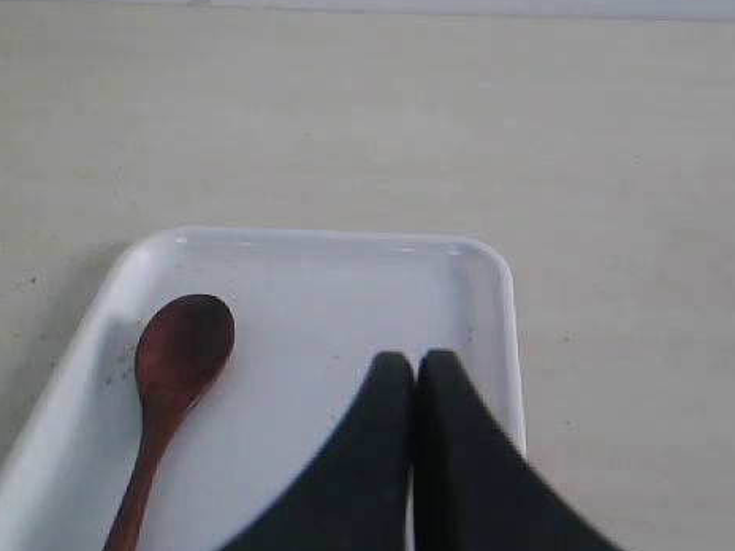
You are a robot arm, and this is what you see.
the tray seen at (317, 292) left-right relation to gripper:
left
end effector lateral offset to the spoon seen at (162, 404) (centimeters; count right as positive):
-10
axial distance tip to the tray seen at (317, 292) (centimeters):
24
camera depth of the spoon seen at (162, 404) (centimeters):
31
